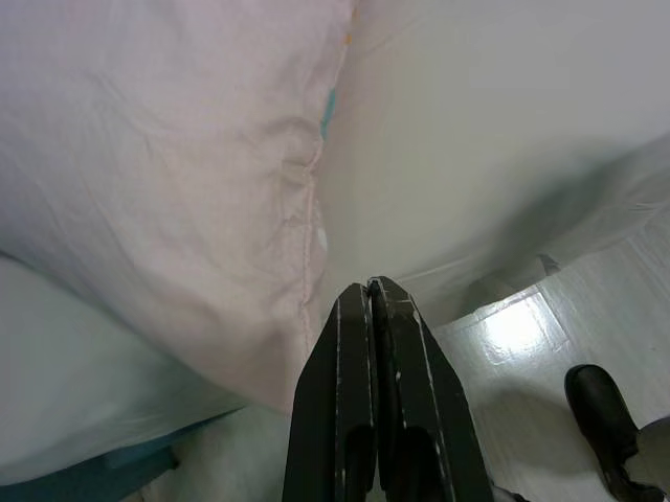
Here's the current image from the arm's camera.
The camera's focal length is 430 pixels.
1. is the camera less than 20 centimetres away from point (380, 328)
Yep.
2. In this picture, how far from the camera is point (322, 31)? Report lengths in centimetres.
23.8
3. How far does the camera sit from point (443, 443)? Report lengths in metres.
0.065
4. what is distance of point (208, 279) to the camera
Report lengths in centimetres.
20.4
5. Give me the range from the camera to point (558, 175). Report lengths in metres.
0.293
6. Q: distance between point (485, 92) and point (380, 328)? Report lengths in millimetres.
264
